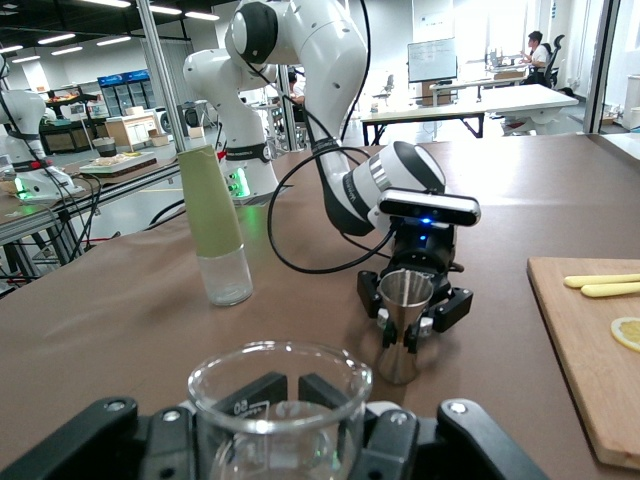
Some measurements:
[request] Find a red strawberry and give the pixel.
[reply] No red strawberry in view, so I can't say.
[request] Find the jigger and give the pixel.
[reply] (405, 322)
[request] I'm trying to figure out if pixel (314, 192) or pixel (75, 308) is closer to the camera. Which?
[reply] That would be pixel (75, 308).
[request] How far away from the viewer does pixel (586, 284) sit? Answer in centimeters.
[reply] 48.0 cm.
